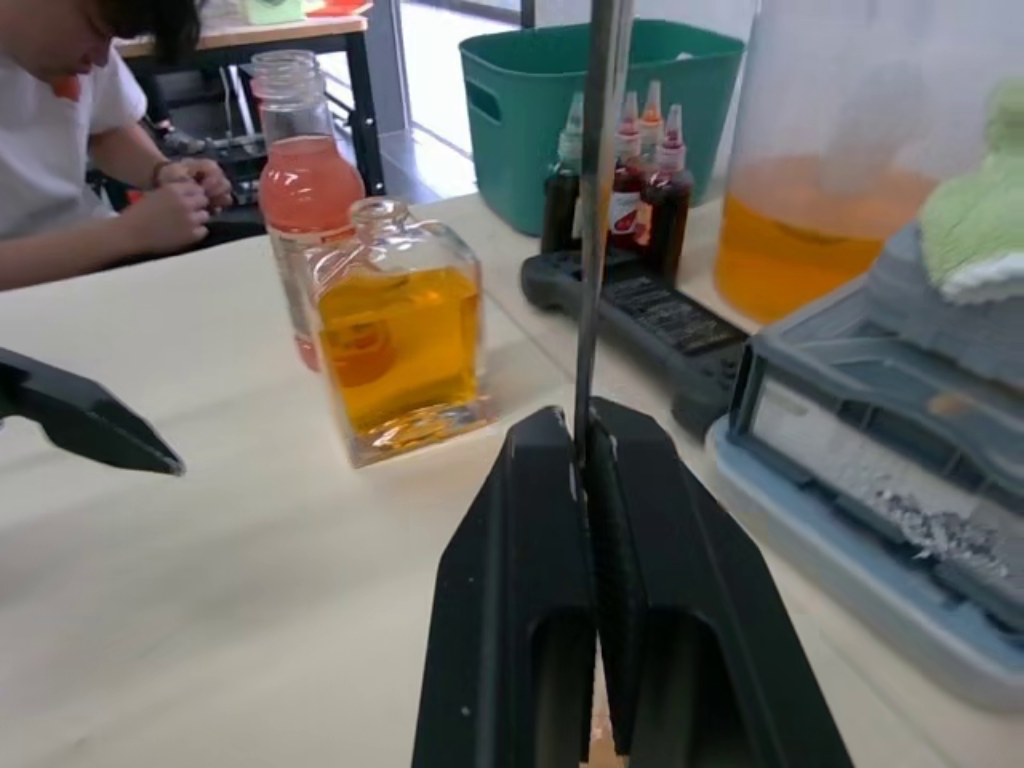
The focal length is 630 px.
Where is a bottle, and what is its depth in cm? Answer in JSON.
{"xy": [311, 188], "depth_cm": 35.4}
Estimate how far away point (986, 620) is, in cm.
25.0
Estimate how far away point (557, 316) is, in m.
0.484
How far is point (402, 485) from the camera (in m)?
0.348
